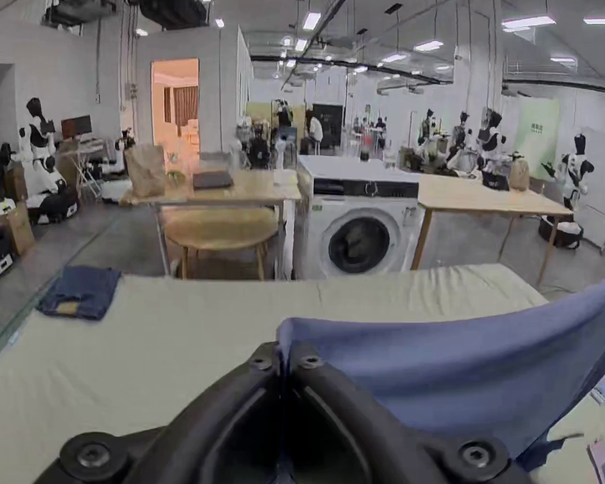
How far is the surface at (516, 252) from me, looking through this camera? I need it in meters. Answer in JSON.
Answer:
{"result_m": 2.51}
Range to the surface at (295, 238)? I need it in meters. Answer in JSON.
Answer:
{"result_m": 1.58}
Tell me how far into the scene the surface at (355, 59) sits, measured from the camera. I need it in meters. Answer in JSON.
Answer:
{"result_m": 6.91}
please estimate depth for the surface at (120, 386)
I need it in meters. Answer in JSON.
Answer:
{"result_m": 0.48}
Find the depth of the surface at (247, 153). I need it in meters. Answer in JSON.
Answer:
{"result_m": 2.46}
